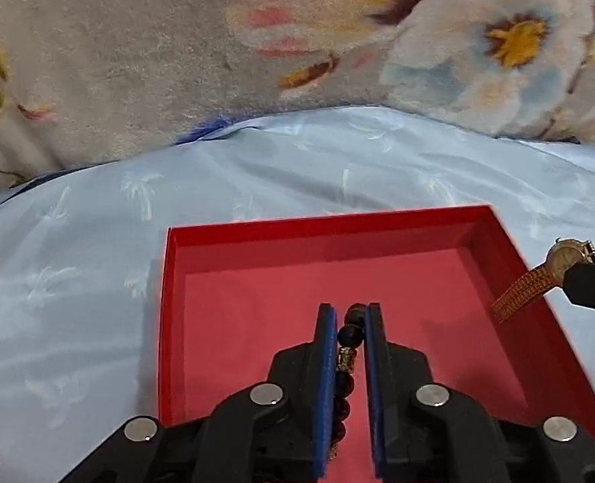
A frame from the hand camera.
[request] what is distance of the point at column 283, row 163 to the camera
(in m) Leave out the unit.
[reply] 0.350
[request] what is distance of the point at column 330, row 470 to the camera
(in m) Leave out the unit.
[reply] 0.214
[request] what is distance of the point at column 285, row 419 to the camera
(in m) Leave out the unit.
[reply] 0.078
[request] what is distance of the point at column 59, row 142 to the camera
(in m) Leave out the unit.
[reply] 0.346
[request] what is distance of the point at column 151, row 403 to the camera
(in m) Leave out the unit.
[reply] 0.241
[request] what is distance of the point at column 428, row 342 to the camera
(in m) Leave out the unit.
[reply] 0.273
